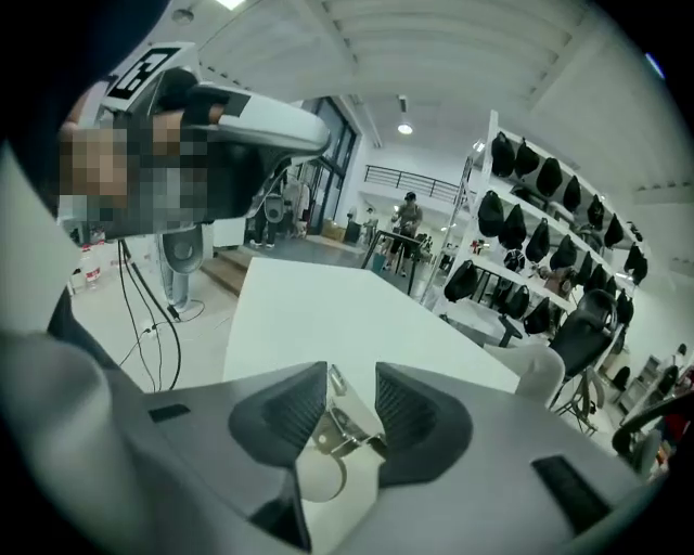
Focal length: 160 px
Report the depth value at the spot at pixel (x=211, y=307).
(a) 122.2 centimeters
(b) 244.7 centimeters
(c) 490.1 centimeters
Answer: (a) 122.2 centimeters
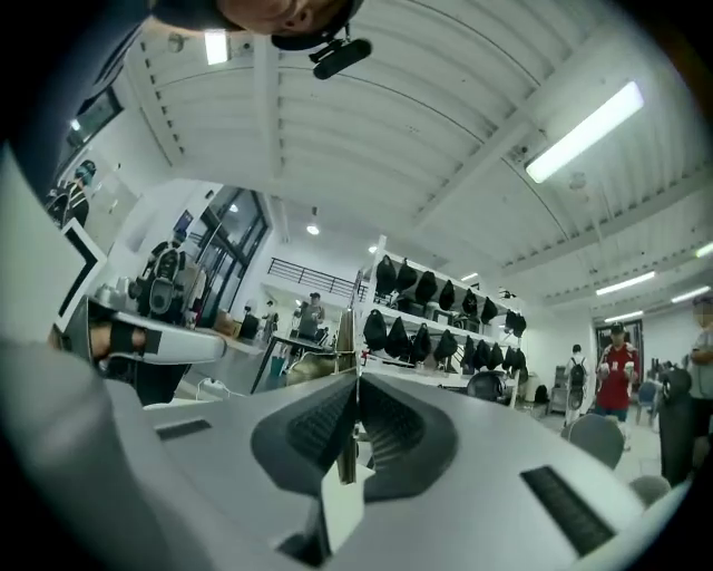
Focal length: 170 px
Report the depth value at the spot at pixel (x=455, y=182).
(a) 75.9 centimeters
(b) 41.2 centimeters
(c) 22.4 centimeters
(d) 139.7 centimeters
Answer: (d) 139.7 centimeters
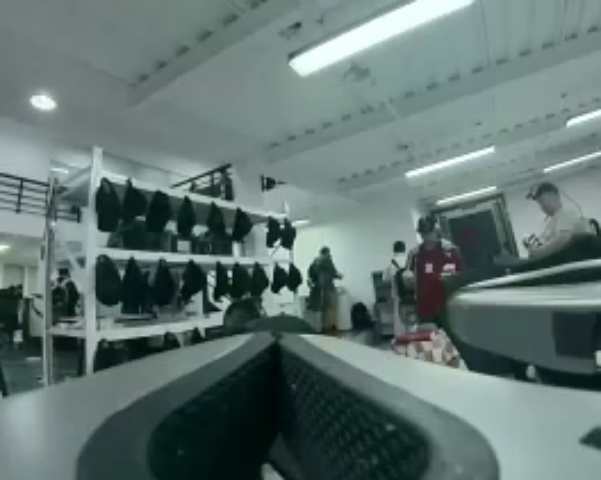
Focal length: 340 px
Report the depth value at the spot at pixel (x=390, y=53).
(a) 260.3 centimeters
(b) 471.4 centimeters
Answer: (a) 260.3 centimeters
